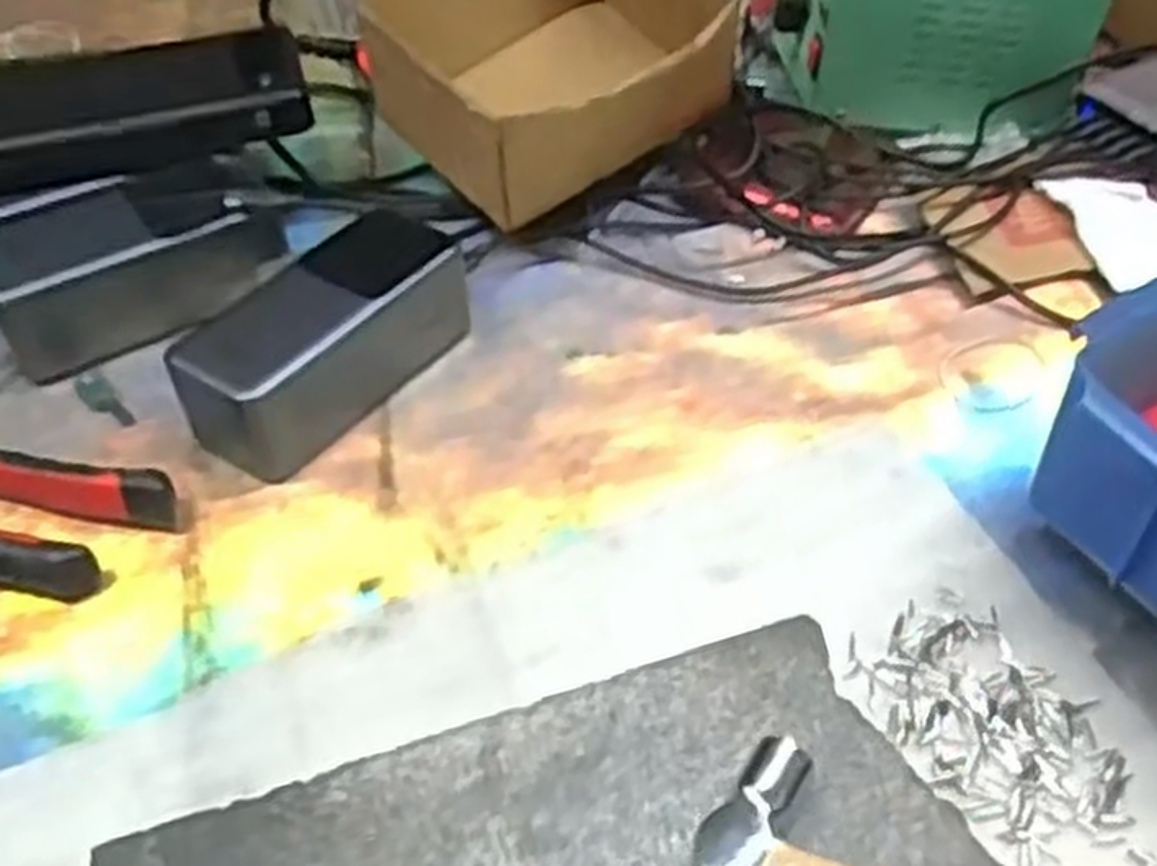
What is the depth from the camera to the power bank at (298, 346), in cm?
55.4
